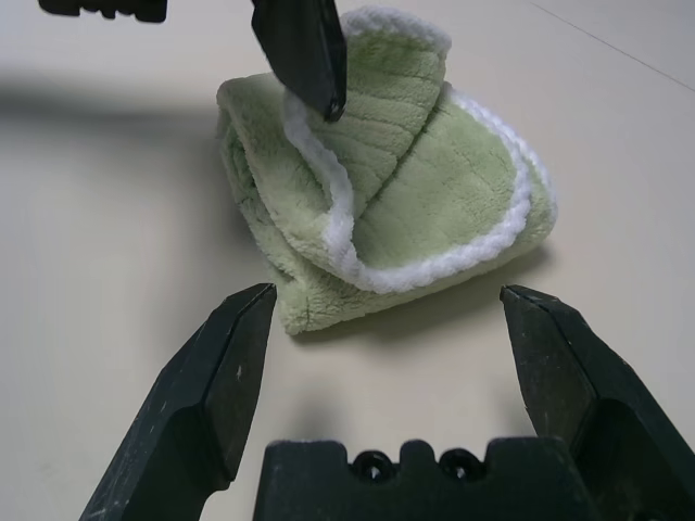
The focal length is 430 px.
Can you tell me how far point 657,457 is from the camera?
6.5 cm

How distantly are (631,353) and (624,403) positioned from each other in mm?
106

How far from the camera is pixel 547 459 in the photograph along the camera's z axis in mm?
60

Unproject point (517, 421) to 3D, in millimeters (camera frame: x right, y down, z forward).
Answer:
(60, 55, 146)

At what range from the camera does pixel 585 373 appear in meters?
0.077

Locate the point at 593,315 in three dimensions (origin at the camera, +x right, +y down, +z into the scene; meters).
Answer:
(0.099, 0.021, 0.167)

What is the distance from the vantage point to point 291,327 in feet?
0.500

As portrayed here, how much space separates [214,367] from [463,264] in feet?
0.336

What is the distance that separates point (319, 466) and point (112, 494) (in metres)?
0.030

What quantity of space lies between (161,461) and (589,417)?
2.90 inches

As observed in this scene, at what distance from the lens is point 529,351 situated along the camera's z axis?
0.327 ft

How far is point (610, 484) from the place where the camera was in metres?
0.075

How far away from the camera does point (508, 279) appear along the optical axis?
0.179 metres

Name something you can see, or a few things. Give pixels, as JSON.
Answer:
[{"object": "towel", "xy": [412, 183]}]

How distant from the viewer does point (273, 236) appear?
0.166 metres
